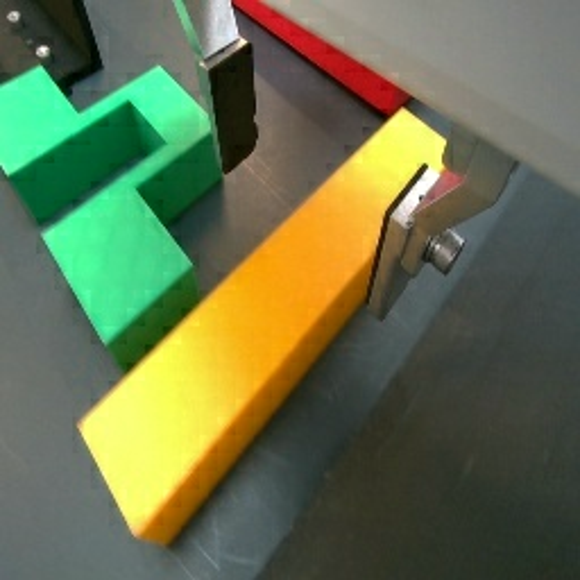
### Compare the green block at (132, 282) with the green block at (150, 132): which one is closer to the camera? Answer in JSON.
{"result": "green block at (132, 282)"}

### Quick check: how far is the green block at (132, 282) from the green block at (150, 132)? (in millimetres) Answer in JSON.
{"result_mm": 85}

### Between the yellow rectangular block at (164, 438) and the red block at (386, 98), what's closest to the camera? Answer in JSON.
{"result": "yellow rectangular block"}

